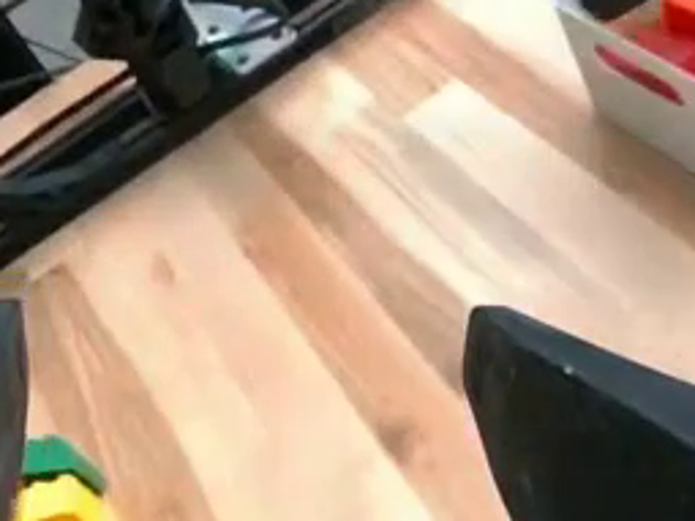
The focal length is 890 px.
### distance camera the spot at pixel (391, 323)
A) 49 cm
B) 94 cm
C) 25 cm
D) 181 cm
A

### how far the spot at pixel (630, 287) from the spot at pixel (194, 426)
A) 107 cm
B) 11 cm
C) 50 cm
D) 23 cm
D

### What's the distance to the spot at pixel (494, 394) from the camera position?
A) 5 cm
B) 11 cm
B

### Depth of the spot at pixel (194, 426) from the viewer?
A) 31 cm
B) 49 cm
B

### depth of the spot at pixel (630, 287)
A) 24 cm
B) 46 cm
C) 7 cm
D) 13 cm
B

### What is the distance between the camera and the spot at pixel (380, 170)?
A) 56 cm
B) 117 cm
A

### How far would I have to move to get from the spot at pixel (246, 255) to the spot at pixel (391, 323) in a straight line?
A) 7 cm
B) 18 cm
C) 11 cm
D) 29 cm
C

### what depth is the spot at pixel (246, 255) at
A) 105 cm
B) 198 cm
C) 375 cm
D) 55 cm
D

